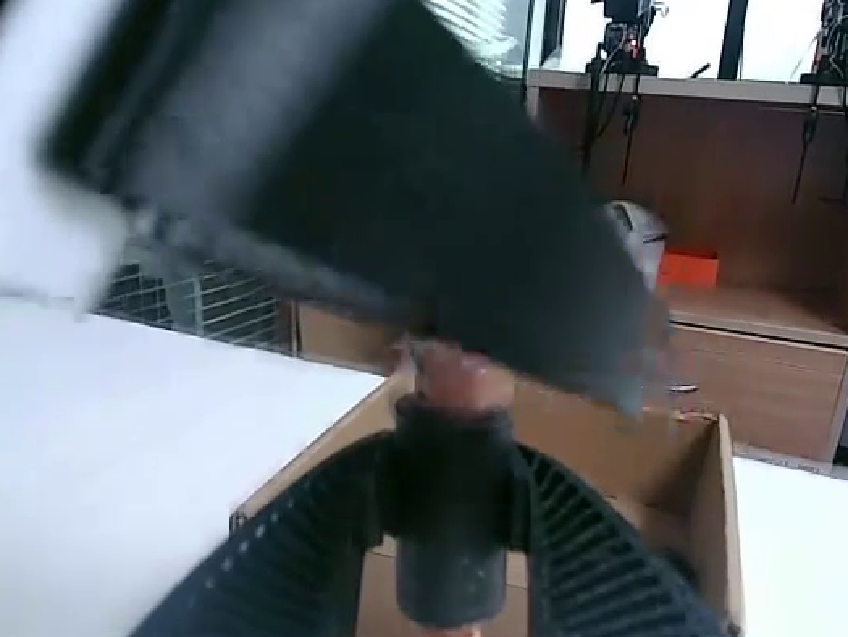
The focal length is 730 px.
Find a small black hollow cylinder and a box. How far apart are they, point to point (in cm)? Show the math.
Small black hollow cylinder: at (449, 466), depth ≈ 11.8 cm
Box: at (661, 466), depth ≈ 31.4 cm
Gap in the image plane ≈ 9.5 cm
Depth gap = 31.4 - 11.8 = 19.6 cm
Distance = √(gap in the image plane² + depth gap²) = √(9.5² + 19.6²) = 21.8 cm
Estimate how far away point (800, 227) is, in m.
1.043
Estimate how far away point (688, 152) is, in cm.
107.4
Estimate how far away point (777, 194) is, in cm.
104.4
